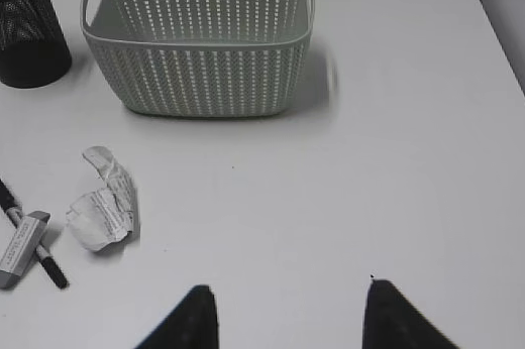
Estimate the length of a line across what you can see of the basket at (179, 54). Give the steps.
Actual size ≈ 18.3 cm
Opposite edges: (94, 55), (305, 55)
Apparent size = 305 - 94 = 211 px
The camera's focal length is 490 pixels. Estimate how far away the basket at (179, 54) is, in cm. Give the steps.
Depth = focal length · actual size / apparent size = 490 · 18.3 / 211 = 42.5 cm
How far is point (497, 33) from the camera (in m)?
0.610
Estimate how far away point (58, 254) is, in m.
0.385
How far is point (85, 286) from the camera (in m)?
0.369
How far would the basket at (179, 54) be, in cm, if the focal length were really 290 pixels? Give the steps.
Depth = focal length · actual size / apparent size = 290 · 18.3 / 211 = 25.2 cm
